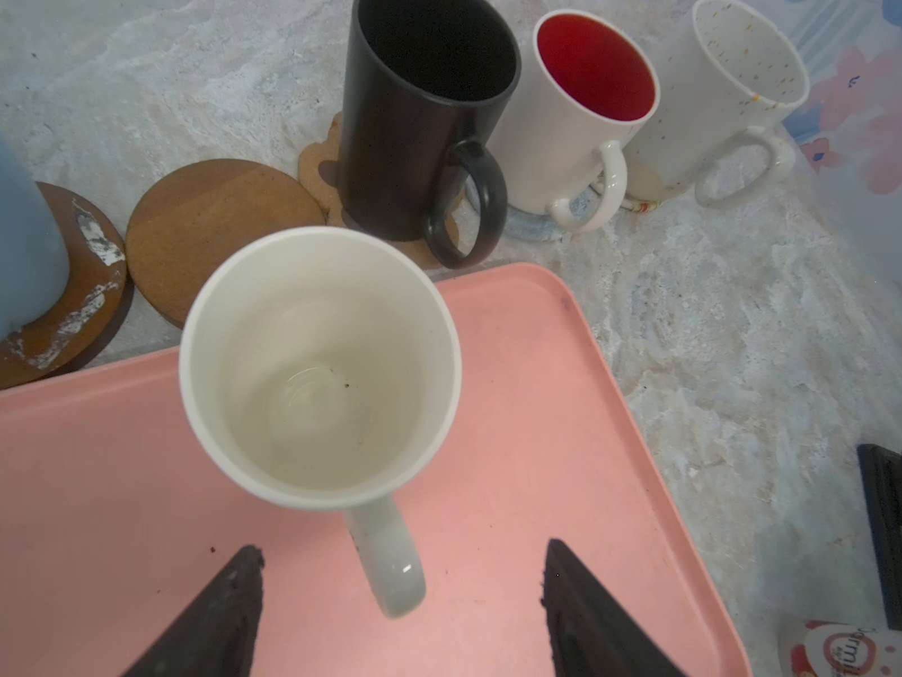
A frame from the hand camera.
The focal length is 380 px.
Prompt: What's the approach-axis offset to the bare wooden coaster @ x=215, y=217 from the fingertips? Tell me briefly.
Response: Approximately 169 mm.

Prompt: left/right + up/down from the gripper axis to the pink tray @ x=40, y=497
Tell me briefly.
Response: Shift 157 mm left and 44 mm down.

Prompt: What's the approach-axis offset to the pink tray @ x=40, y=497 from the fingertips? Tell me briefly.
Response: Approximately 64 mm.

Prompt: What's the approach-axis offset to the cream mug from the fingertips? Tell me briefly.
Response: Approximately 122 mm.

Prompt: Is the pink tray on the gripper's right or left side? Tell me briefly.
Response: Easy: left.

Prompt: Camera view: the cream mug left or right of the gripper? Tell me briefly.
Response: Should be left.

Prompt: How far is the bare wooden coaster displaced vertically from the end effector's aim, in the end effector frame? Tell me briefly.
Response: Estimate: 51 mm up.

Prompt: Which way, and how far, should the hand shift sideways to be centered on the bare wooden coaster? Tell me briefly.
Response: Estimate: 103 mm left.

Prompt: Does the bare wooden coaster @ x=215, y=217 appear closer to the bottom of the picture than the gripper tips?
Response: No.

